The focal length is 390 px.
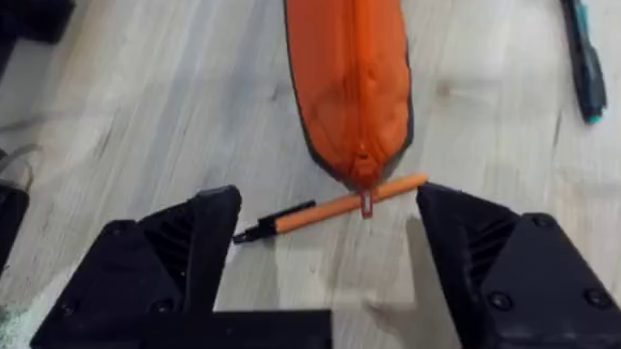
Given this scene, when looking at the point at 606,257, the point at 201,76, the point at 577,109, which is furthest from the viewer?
the point at 201,76

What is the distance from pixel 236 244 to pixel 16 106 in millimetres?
227

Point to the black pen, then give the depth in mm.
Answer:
(579, 49), 277 mm

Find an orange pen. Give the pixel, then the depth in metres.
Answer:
(332,212), 0.279 metres

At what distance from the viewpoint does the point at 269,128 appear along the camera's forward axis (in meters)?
0.303

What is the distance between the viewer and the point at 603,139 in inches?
10.56

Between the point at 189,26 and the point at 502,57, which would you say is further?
the point at 189,26

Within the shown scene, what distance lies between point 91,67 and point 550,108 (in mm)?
366

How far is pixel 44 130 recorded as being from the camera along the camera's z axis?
32.9 cm

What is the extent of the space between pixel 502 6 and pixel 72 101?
0.356 m

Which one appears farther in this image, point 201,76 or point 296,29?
point 201,76

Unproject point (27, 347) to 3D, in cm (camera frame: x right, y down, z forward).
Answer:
(-20.7, 12.6, 29.5)

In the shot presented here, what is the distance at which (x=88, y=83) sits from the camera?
332 mm

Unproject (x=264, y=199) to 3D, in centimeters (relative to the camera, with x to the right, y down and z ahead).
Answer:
(-3.4, 1.8, 29.3)

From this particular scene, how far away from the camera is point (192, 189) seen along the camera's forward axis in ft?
0.991

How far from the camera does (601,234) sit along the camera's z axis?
0.843ft

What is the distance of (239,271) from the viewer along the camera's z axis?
285mm

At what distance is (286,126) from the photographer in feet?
0.990

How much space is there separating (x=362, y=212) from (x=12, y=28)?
12.97 inches
